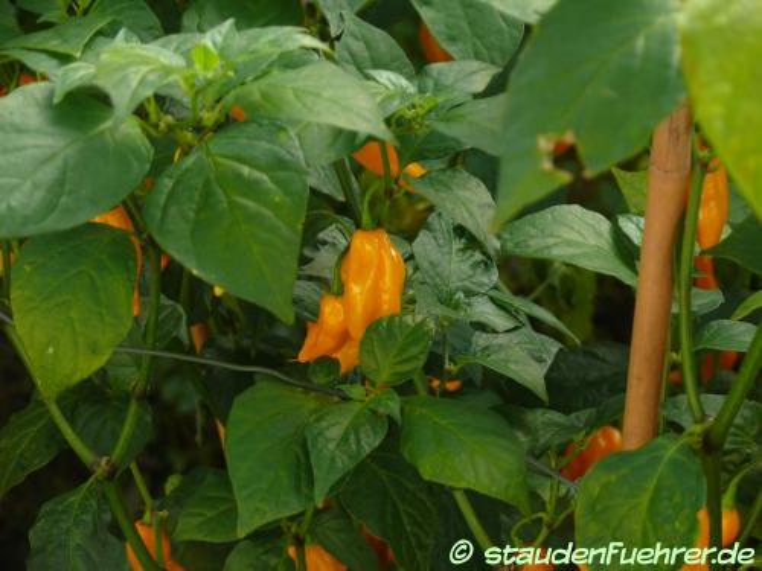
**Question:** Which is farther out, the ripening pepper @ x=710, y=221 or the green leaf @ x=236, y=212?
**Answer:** The ripening pepper.

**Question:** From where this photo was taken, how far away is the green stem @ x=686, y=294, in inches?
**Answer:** 34.1 in.

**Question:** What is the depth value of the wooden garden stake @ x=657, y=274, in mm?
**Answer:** 870 mm.

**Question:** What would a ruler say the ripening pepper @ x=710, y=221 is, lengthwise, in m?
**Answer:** 0.061 m.

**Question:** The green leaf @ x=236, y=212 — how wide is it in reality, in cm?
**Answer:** 6.2 cm.

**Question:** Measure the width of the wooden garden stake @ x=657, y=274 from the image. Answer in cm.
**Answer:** 1.3 cm.

